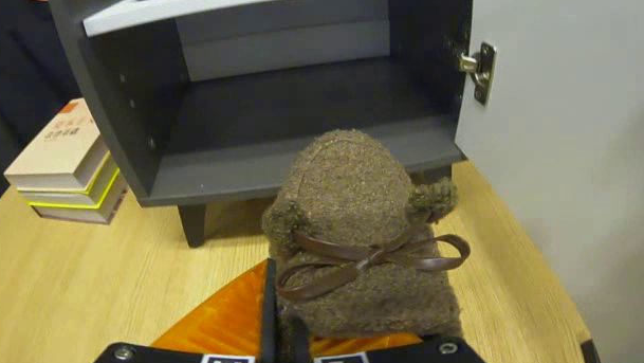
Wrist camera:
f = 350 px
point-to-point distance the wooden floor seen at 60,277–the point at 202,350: 42 cm
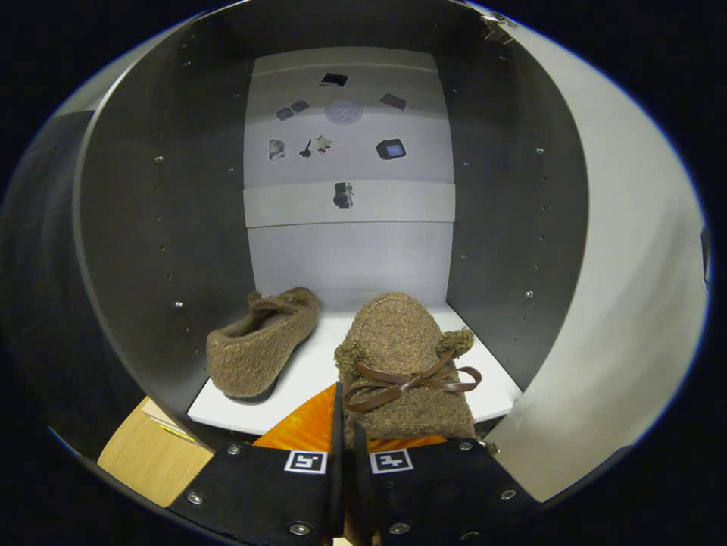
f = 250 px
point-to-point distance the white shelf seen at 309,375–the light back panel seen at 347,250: 23 cm
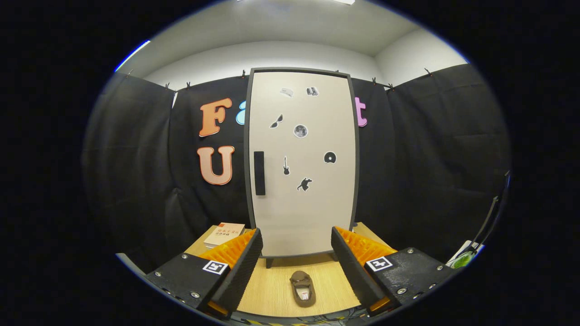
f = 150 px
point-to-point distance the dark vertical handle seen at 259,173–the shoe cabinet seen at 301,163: 12 cm
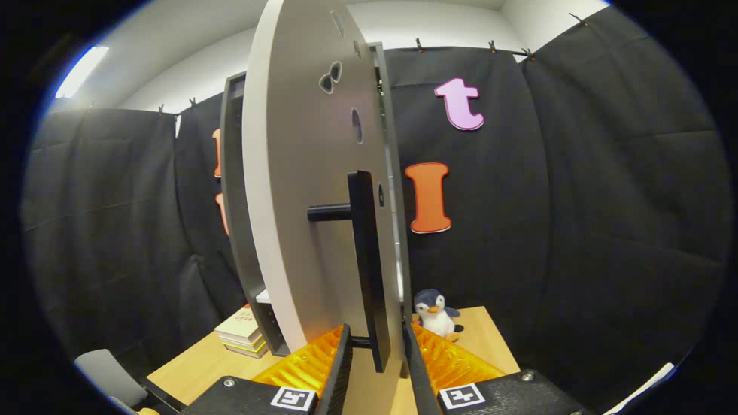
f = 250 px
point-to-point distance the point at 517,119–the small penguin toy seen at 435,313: 84 cm
